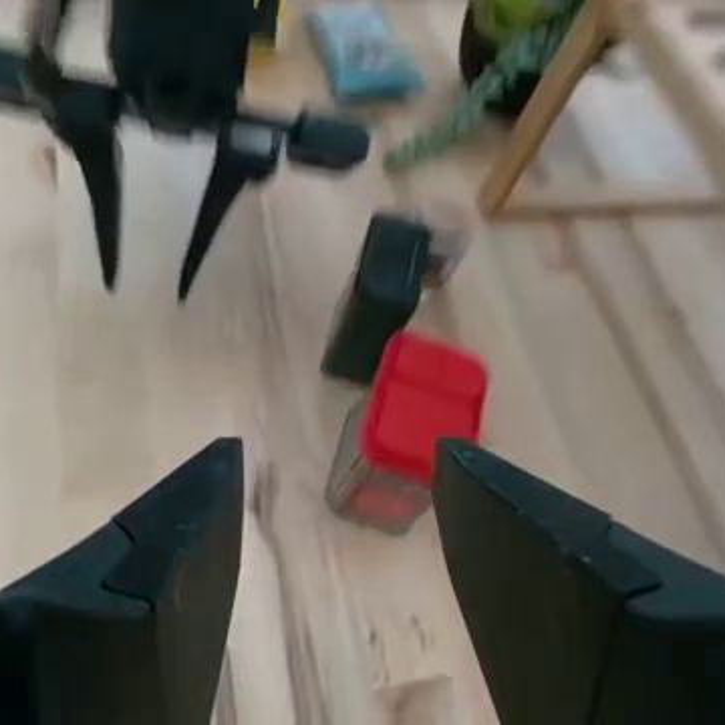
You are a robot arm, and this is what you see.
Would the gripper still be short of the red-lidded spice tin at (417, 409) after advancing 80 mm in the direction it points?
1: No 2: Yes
2

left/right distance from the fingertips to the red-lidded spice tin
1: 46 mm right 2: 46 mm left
1

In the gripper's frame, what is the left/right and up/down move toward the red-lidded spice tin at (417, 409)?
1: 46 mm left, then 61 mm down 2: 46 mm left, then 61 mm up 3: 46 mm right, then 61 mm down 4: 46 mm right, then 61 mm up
3

